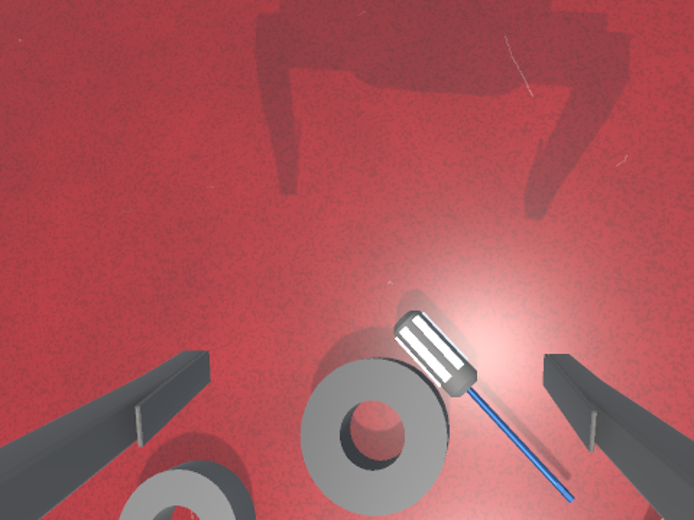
how far is the hand from the screwdriver at the finger tips -> around 7.9 cm
Is the gripper going to be short of the roll of tape near x=347, y=462 even after moving 8 cm in the direction it points? (Y/N) -> N
How far above or below the gripper's pointing line does the roll of tape near x=347, y=462 sit in the in-hand camera? -> 7.1 cm down
Is the surface at x=586, y=501 less than 23 cm from the gripper's fingertips? (Y/N) -> Y
Tell me how much farther the gripper must advance to line up with the surface at x=161, y=197. -> around 13.9 cm
